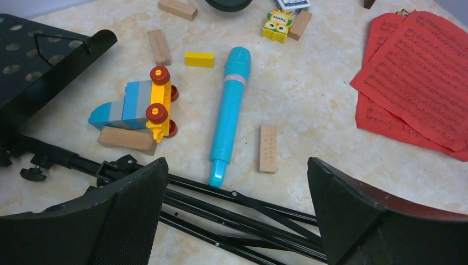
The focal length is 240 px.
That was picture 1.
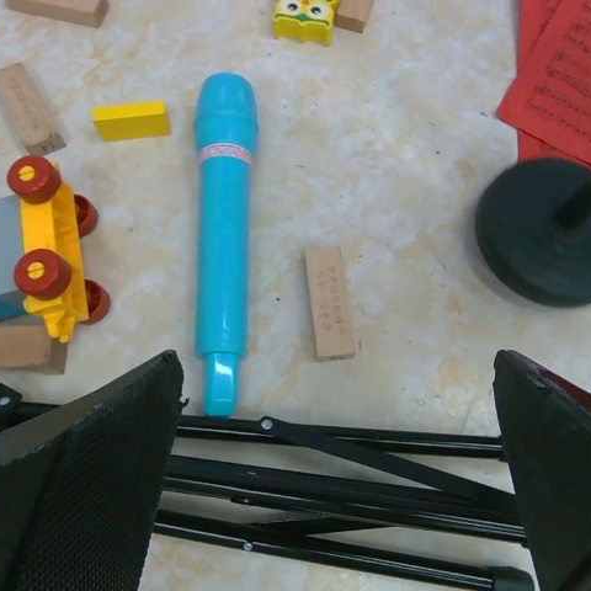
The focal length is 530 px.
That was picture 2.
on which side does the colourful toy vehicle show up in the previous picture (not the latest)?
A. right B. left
B
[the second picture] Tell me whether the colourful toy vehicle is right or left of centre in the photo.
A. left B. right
A
